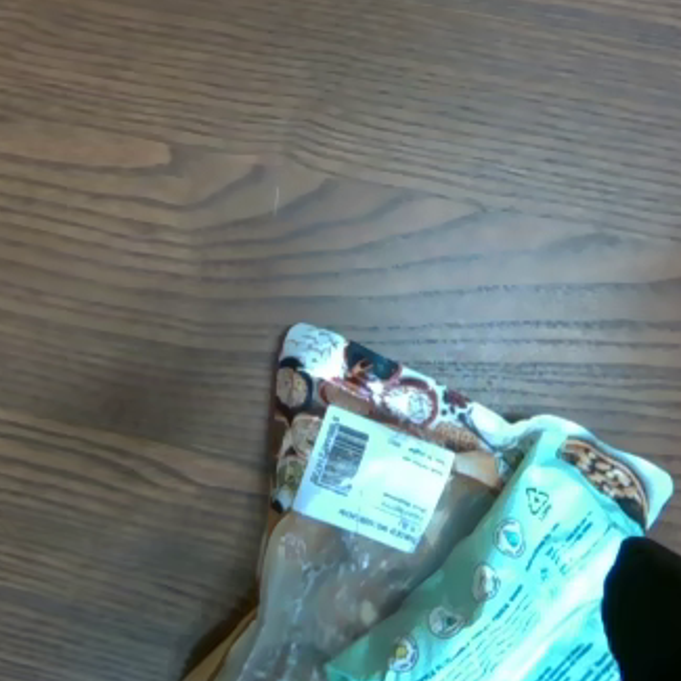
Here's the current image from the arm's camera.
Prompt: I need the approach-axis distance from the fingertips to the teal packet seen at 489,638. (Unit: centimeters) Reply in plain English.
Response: To be level with the teal packet seen at 489,638, the gripper must still advance 8.4 cm.

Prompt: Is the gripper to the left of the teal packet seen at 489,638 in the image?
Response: yes

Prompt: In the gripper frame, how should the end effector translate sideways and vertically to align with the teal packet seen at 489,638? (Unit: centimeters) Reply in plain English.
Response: The sideways and vertical offset from the gripper's axis to the teal packet seen at 489,638 is 7.2 cm to the right and 11.5 cm down.

